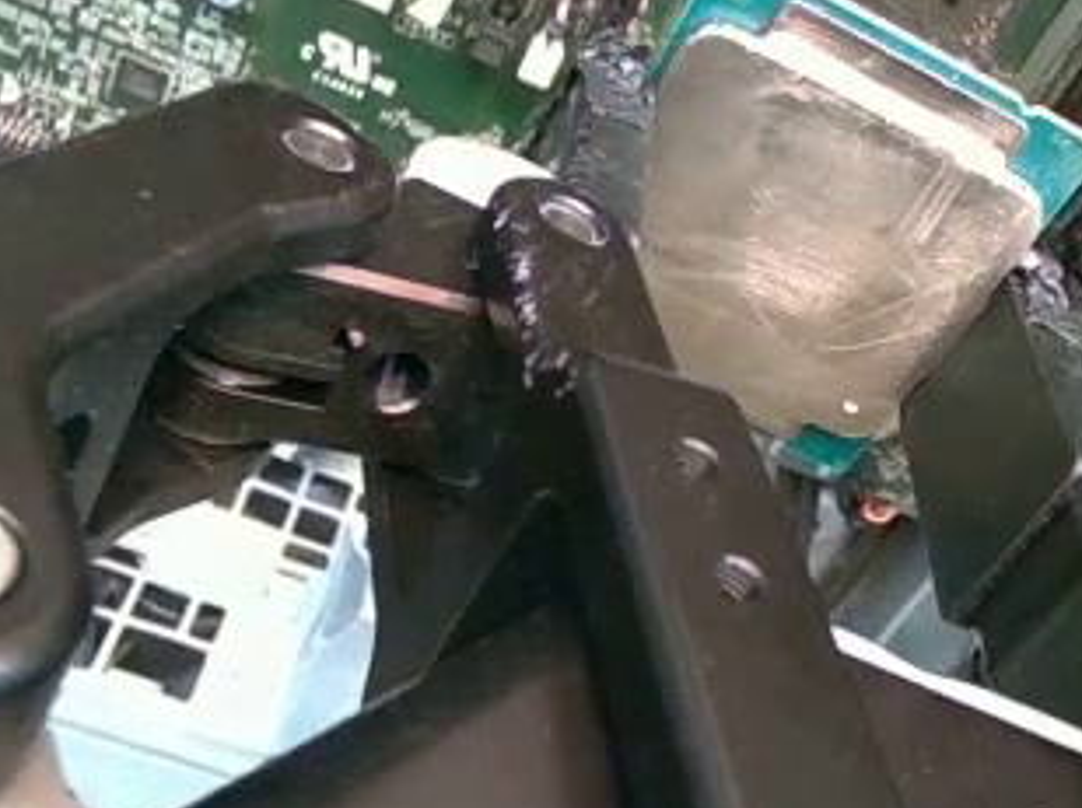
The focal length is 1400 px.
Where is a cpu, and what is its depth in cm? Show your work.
Pixel: (835, 204)
Edge pixels: (649, 122), (978, 310)
Apparent size = sqrt((978 - 649)^2 + (310 - 122)^2) = 379 px
True size: about 4.1 cm
Distance from the camera = focal length * true size / apparent size = 1400 * 4.1 / 379 = 15.1 cm
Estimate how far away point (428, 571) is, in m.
0.103
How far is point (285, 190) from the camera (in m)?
0.096
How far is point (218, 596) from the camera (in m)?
0.320
